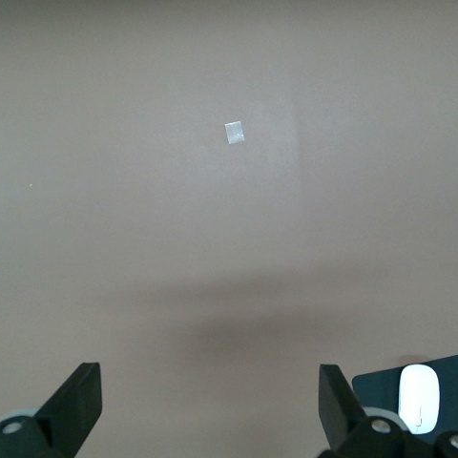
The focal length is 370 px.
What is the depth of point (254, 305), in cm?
57.3
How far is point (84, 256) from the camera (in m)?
0.58
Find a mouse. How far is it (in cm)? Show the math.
Pixel: (418, 388)
Edges: (399, 399), (439, 399)
Apparent span = 439 - 399 = 40 px
Actual span ≈ 5.8 cm
Distance from the camera = focal length · actual span / apparent span = 370 · 5.8 / 40 = 53.6 cm
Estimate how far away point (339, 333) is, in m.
0.57
